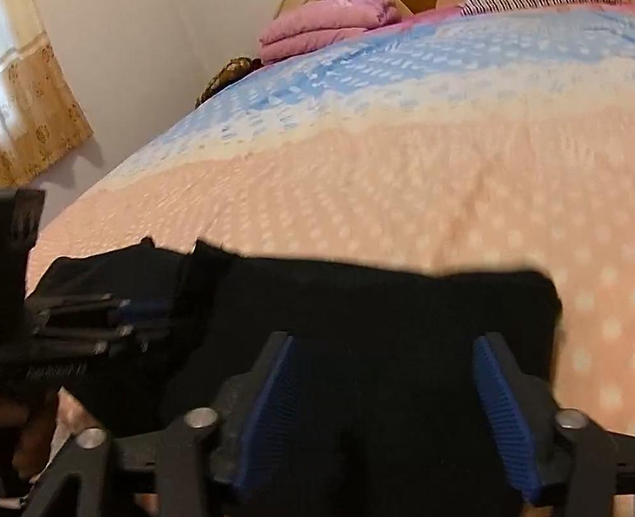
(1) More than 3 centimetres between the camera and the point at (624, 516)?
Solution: yes
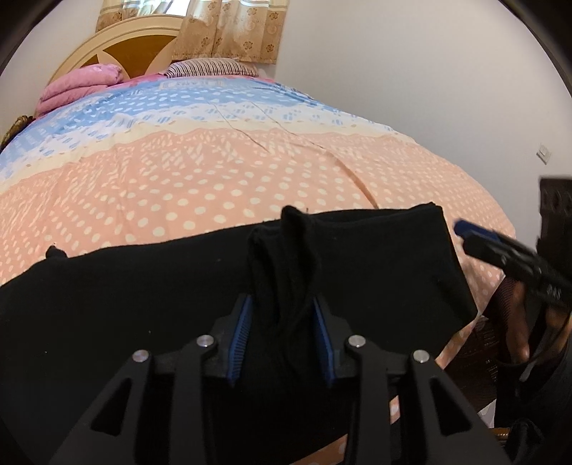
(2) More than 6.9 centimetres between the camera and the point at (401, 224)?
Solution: yes
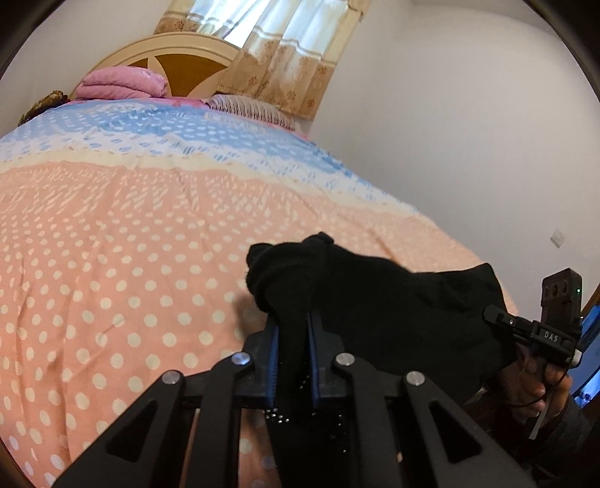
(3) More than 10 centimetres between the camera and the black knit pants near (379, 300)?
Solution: yes
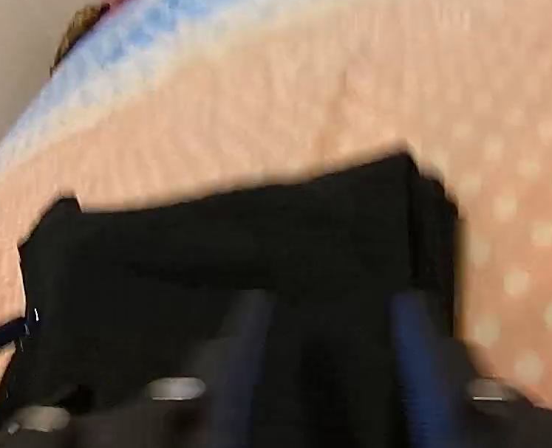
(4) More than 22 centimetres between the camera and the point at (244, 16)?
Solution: yes
